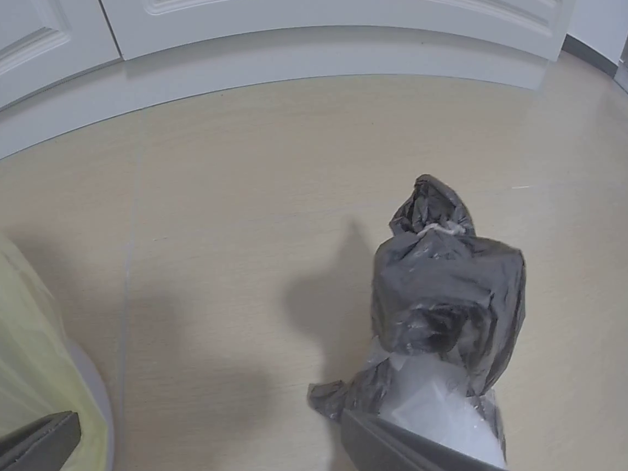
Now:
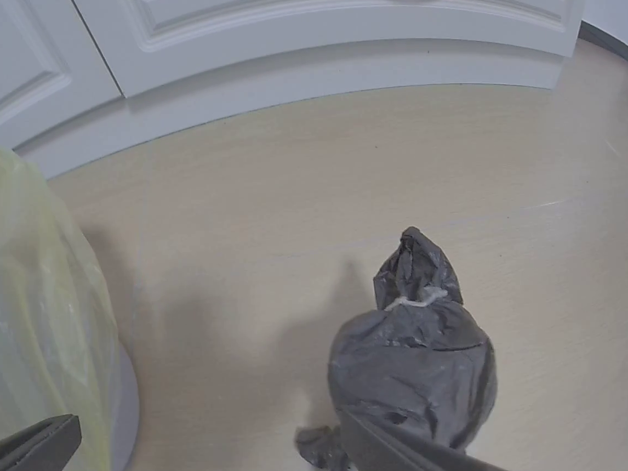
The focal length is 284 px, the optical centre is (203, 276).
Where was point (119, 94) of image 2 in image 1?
[118, 56]
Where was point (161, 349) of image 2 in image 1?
[159, 307]
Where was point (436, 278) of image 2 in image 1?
[454, 217]
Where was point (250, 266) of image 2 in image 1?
[253, 223]
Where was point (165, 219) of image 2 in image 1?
[161, 180]
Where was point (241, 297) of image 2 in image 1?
[245, 253]
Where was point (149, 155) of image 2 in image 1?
[143, 122]
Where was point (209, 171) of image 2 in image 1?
[208, 137]
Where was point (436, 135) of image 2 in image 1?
[428, 118]
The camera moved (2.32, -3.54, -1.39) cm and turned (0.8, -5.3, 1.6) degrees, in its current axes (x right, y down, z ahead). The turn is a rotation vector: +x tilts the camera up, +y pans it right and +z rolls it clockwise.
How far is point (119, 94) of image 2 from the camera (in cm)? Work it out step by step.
In image 1: (118, 56)
Lens distortion: too large to triangulate
Estimated depth ~ 33.7 cm
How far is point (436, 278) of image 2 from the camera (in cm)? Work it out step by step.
In image 1: (454, 217)
Lens distortion: too large to triangulate
Estimated depth ~ 12.4 cm
